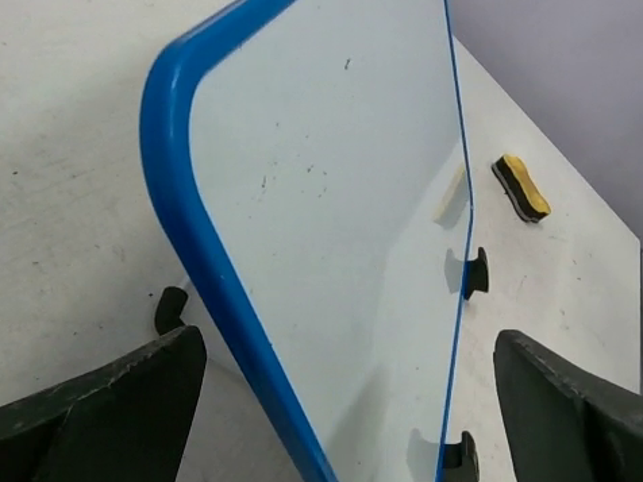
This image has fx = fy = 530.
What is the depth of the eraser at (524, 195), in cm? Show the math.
Physical size ≈ 7.3 cm
Edge pixels: (501, 157), (539, 220)
Size in pixels = √((539 - 501)² + (220 - 157)²) = 74 px
Depth = focal length × physical size / size in pixels = 530 × 7.3 / 74 = 52.3 cm
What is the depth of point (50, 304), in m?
0.198
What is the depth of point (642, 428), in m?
0.078
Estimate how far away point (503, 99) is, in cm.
68.2
